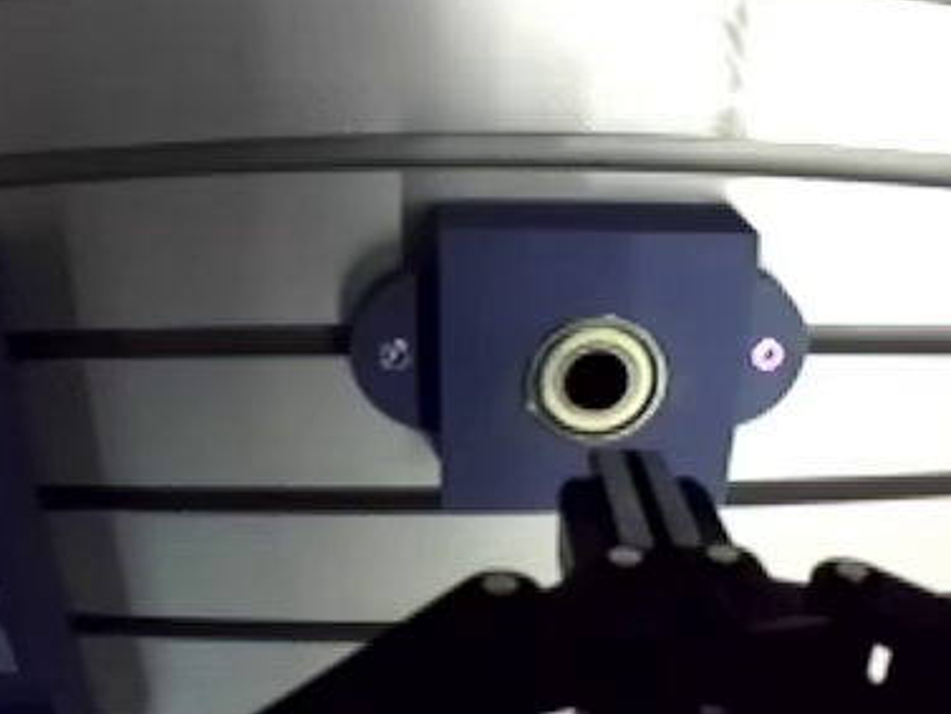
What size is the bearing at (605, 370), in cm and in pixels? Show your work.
True size ~ 3.2 cm
Endpoints: (561, 430), (638, 327)
Apparent size = sqrt((638 - 561)**2 + (430 - 327)**2) = 129 px
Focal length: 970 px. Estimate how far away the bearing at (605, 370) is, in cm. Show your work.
Distance from the camera = focal length * true size / apparent size = 970 * 3.2 / 129 = 24.1 cm
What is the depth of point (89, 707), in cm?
30.3
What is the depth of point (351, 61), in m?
0.218
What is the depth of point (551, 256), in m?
0.216
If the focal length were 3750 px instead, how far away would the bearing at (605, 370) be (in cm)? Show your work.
Distance from the camera = focal length * true size / apparent size = 3750 * 3.2 / 129 = 93.0 cm
